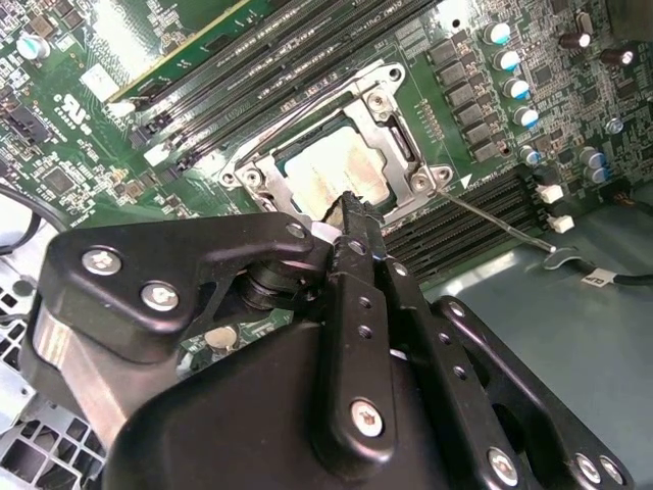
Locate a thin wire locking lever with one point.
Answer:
[505,227]

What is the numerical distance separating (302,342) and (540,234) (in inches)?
7.54

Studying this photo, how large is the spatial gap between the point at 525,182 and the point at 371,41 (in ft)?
0.332

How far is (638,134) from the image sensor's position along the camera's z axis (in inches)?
7.80

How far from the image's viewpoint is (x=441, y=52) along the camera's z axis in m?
0.172

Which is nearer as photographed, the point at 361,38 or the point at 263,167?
the point at 361,38

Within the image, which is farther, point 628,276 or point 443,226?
point 443,226

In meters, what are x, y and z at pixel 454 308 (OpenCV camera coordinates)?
(0.037, 0.018, 0.114)

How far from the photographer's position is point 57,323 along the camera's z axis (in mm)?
68

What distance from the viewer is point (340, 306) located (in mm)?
88

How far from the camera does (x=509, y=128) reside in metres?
0.195

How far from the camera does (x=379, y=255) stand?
12.7cm

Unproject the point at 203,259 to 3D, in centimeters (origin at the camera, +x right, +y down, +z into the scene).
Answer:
(-2.5, 0.3, 8.5)

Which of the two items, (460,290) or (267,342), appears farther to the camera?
(460,290)

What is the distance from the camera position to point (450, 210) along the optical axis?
213 mm

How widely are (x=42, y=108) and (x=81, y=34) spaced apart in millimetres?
41

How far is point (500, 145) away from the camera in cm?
19.9

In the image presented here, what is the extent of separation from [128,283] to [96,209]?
0.168 metres
